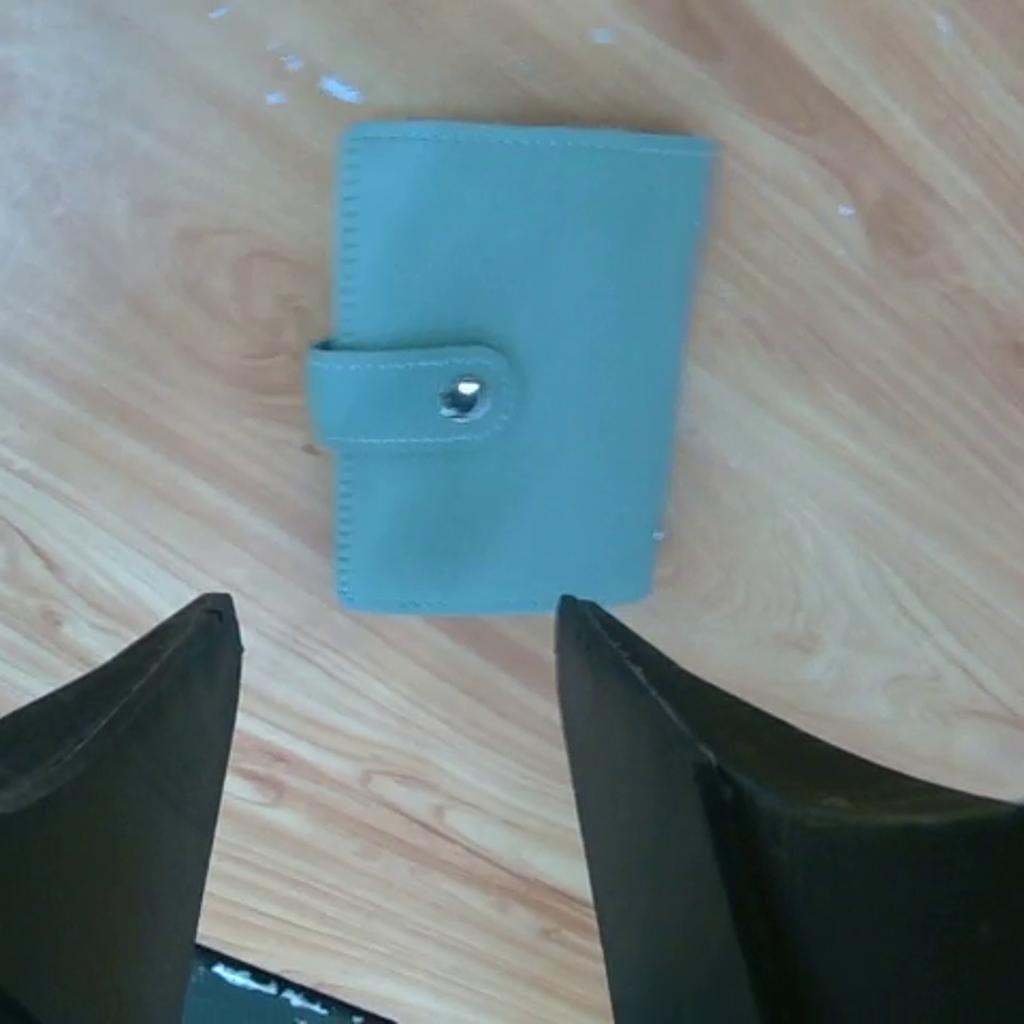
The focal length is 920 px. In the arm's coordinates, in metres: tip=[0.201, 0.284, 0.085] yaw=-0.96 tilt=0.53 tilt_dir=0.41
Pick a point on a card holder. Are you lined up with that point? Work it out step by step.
Card holder: at (496, 372)
Going straight down, the gripper lands at: (374, 498)
Offset right in the image: about 0.026 m
Offset up in the image: about 0.028 m
Image right, in the arm's axes = (cos(yaw), sin(yaw)) = (cos(-0.96), sin(-0.96)) = (0.574, -0.819)
Image up, in the arm's axes = (-sin(yaw), cos(yaw)) = (0.819, 0.574)
Move = offset right * image right + offset up * image up = 0.026 * (0.574, -0.819) + 0.028 * (0.819, 0.574) = (0.038, -0.005) m
Goal = tip + move = (0.201, 0.284) + (0.038, -0.005) = (0.239, 0.279) m
Length of the move = sqrt(0.038^2 + (-0.005)^2) = 0.038 m
Lined up (within 0.02 m)? 0.038 >= 0.02, so no
